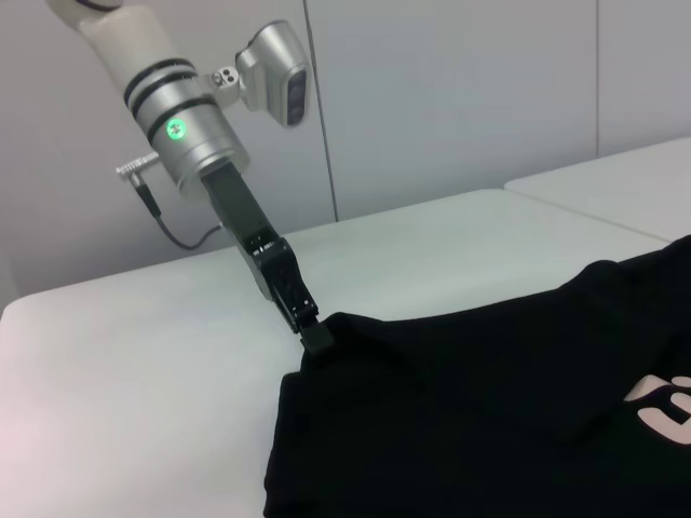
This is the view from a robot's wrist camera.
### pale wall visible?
yes

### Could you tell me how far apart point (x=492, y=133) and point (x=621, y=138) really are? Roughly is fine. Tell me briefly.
8 inches

